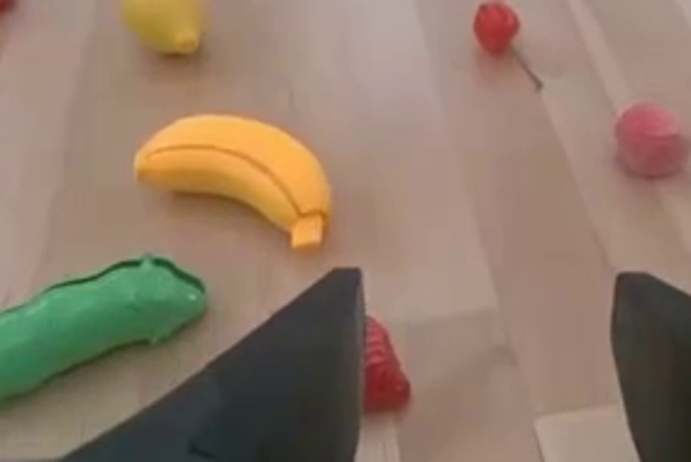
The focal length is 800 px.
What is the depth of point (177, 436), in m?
0.063
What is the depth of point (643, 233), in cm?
33.3
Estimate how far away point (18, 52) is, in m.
0.445
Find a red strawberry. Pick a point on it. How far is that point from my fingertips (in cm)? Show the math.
Where the fingertips would meet: pixel (483, 328), depth ≈ 10.9 cm
Red strawberry: pixel (387, 392), depth ≈ 27.6 cm
Forward = object depth - fingertip depth = 27.6 - 10.9 = 16.7 cm
Right of the fingertips ≈ -1.7 cm
Down from the fingertips ≈ 5.1 cm
Total distance = √(forward² + right² + down²) = √(16.7² + (-1.7)² + 5.1²) = 17.5 cm
